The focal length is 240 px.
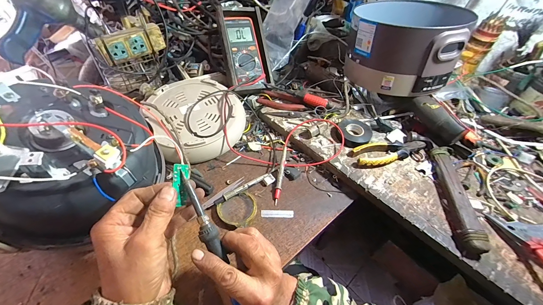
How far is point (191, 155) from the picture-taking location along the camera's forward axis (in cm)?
45.8

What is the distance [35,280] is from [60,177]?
0.196 meters

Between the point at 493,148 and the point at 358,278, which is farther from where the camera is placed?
the point at 358,278

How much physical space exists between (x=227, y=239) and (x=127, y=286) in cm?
9.8

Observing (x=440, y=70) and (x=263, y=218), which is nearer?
(x=263, y=218)

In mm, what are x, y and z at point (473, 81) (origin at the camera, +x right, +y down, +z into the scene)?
(571, -200, 677)

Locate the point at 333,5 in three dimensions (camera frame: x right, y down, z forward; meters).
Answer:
(0.212, -0.505, 0.819)

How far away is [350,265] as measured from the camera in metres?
1.141

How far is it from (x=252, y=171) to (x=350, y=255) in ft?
2.944

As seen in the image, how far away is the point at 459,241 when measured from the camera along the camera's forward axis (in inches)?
14.61

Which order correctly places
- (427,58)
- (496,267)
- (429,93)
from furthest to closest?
(429,93)
(427,58)
(496,267)

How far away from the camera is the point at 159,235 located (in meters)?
0.232

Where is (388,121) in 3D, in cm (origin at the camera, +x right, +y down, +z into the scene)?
(28.2, -7.6, 57.5)

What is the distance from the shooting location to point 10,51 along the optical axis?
415mm

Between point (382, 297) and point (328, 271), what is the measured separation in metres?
0.249

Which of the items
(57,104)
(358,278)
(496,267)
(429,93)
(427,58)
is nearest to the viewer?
(57,104)

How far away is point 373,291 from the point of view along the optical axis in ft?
3.568

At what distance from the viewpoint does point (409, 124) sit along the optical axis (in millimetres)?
559

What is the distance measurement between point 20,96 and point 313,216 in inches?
17.20

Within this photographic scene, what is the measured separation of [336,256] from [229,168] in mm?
922

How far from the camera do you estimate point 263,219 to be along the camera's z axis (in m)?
0.416

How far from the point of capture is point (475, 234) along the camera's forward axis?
362mm

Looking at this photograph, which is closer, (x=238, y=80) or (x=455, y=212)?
(x=455, y=212)
